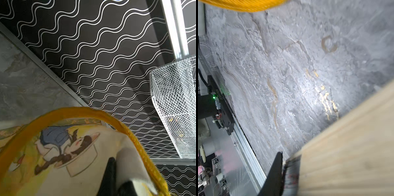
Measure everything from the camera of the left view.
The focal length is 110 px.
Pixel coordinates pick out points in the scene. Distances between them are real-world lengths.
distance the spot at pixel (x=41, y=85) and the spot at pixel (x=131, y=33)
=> approx 294 mm
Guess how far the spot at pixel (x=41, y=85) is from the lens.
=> 366 mm from the camera.
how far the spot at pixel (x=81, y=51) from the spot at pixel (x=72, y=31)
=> About 54 mm, straight-line.
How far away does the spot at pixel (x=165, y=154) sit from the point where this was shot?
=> 690 mm, roughly.
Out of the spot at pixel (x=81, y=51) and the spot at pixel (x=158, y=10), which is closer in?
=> The spot at pixel (x=158, y=10), it seems.
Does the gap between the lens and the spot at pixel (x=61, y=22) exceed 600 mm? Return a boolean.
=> False
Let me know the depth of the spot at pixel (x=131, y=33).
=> It's roughly 259 mm from the lens.
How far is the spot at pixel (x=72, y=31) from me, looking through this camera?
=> That's 303 mm.
